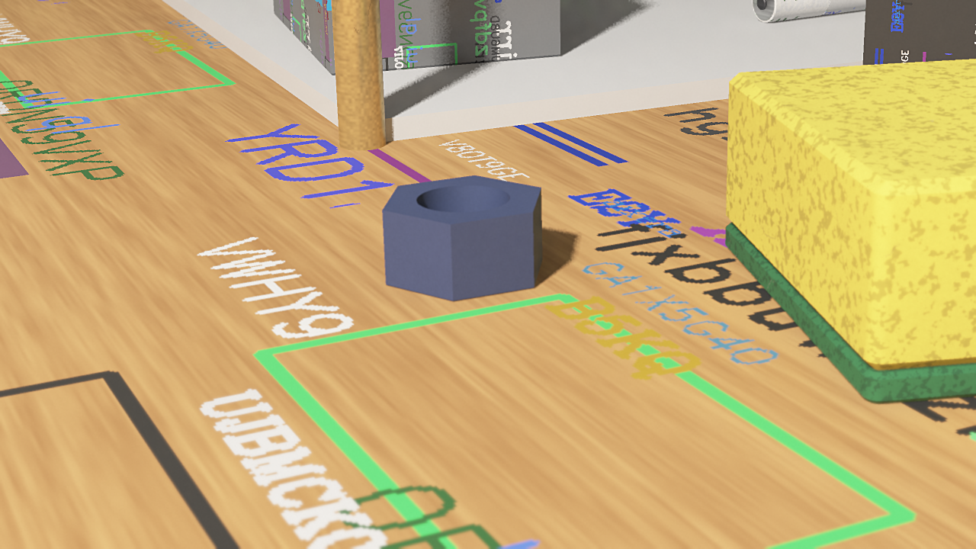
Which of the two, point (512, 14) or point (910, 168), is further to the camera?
point (512, 14)

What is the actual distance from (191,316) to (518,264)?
0.226ft

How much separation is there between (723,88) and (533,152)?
0.275ft

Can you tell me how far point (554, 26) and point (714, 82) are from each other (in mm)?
62

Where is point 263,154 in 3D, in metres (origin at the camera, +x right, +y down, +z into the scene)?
(-0.063, -0.034, 0.459)

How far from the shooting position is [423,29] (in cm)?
52.5

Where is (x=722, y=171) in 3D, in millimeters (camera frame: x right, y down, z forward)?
(62, -27, 430)

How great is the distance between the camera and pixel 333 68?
52.1 centimetres

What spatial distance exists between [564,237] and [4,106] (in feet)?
0.748

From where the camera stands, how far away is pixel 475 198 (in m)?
0.363

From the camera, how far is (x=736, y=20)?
593mm

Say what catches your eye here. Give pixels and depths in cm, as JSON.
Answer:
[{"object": "nut", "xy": [464, 239], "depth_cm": 33.8}]

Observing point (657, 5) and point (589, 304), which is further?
point (657, 5)

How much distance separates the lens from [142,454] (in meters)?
0.276

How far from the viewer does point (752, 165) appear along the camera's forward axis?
344 mm

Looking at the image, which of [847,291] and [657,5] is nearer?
[847,291]

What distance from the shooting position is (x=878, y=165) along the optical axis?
11.18 inches

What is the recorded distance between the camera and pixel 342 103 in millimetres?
457
